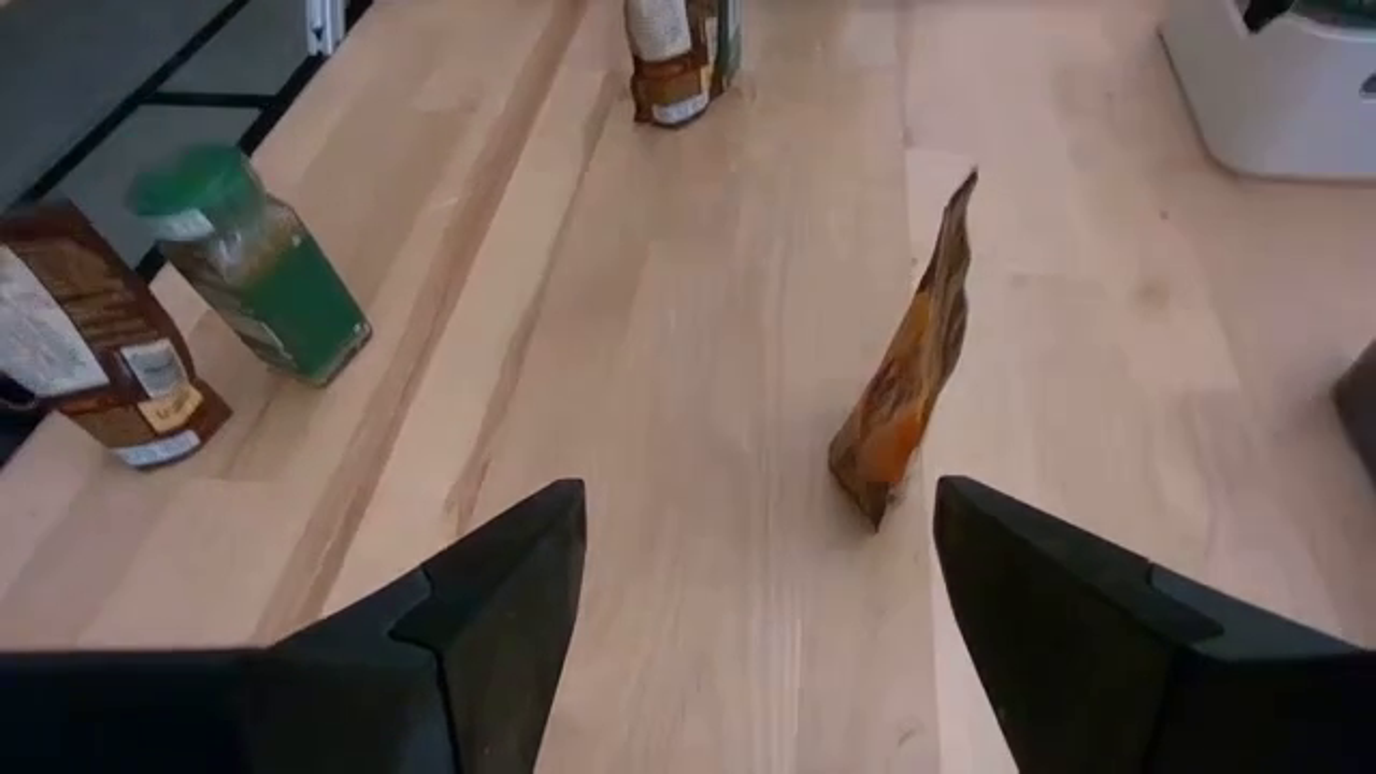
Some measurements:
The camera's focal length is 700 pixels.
Check whether the width of the green-lidded jar at pixel column 237, row 244 is under 10 cm. True or false?
true
Need depth of the orange-brown packet at pixel column 882, row 433 from the camera. A rough figure will do.
approximately 24 cm
how far is it the green-lidded jar at pixel column 237, row 244 to the orange-brown packet at pixel column 882, row 433
A rough figure will do.
approximately 26 cm
